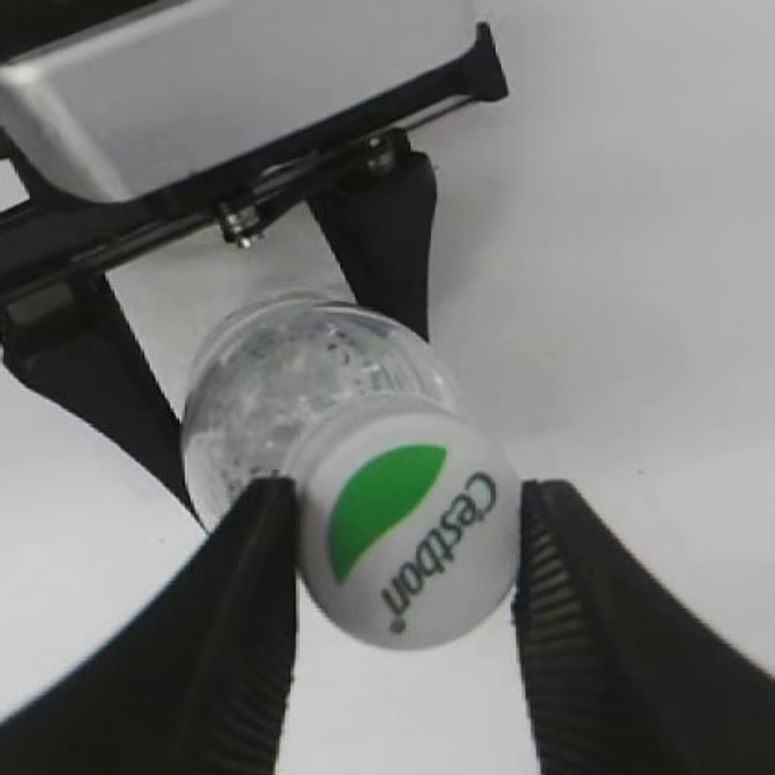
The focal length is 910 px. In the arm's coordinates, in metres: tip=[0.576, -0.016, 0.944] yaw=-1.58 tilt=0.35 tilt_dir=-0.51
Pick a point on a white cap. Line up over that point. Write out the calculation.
White cap: at (407, 546)
Where the gripper would land: (411, 551)
Gap right in the picture ≈ -0.002 m
Gap up in the picture ≈ 0.005 m
Picture right, in the arm's axes = (cos(yaw), sin(yaw)) = (cos(-1.58), sin(-1.58)) = (-0.009, -1.000)
Picture up, in the arm's axes = (-sin(yaw), cos(yaw)) = (1.000, -0.009)
Move = gap right · picture right + gap up · picture up = -0.002 · (-0.009, -1.000) + 0.005 · (1.000, -0.009) = (0.005, 0.002) m
Target = tip + move = (0.576, -0.016) + (0.005, 0.002) = (0.581, -0.014) m
Length of the move = √(0.005² + 0.002²) = 0.005 m
Lined up before moving (within 0.02 m)? 0.005 < 0.02, so yes
